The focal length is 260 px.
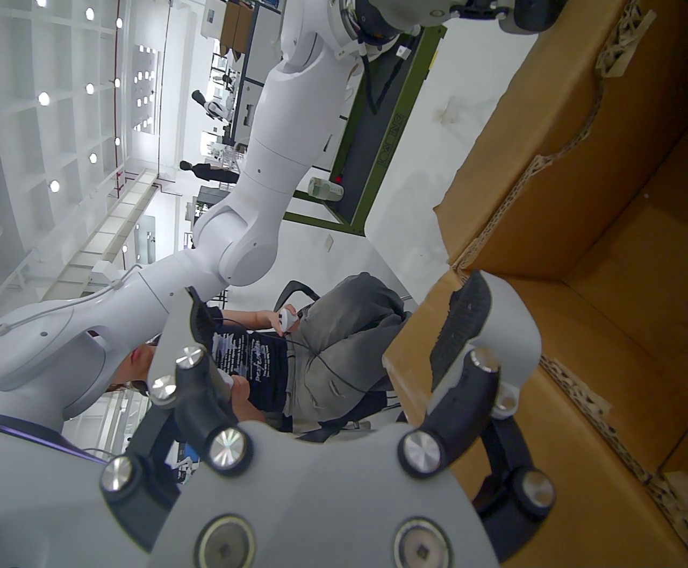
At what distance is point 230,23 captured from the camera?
1209 mm

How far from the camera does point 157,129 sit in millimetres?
5504

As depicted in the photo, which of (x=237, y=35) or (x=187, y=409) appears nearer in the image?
(x=187, y=409)

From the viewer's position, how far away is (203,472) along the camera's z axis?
5.3 centimetres

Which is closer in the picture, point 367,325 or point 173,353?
point 173,353

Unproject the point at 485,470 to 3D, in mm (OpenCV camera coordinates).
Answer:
(91, 118, 145)

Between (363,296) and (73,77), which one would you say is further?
(73,77)

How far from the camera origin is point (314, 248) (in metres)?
2.571

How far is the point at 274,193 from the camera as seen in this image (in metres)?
0.347

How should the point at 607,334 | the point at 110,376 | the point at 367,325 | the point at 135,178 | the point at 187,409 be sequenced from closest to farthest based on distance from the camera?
the point at 187,409 → the point at 607,334 → the point at 110,376 → the point at 367,325 → the point at 135,178

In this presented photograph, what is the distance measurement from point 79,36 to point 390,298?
7.390 metres

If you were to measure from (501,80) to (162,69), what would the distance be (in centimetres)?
712.7

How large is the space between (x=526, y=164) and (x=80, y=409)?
0.502 m

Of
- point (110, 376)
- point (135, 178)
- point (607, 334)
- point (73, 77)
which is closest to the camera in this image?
point (607, 334)

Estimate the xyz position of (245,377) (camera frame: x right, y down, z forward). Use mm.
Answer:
(-292, 331, 814)

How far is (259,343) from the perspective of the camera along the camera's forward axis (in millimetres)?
885

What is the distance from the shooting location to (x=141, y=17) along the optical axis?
4.487 meters

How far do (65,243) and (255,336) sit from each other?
6002 millimetres

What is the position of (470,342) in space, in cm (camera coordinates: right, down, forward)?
(4.3, 2.2, 8.0)

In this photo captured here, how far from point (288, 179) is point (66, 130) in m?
6.871

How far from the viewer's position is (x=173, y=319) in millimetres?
98

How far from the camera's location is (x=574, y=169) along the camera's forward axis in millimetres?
154

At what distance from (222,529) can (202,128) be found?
6.940 m
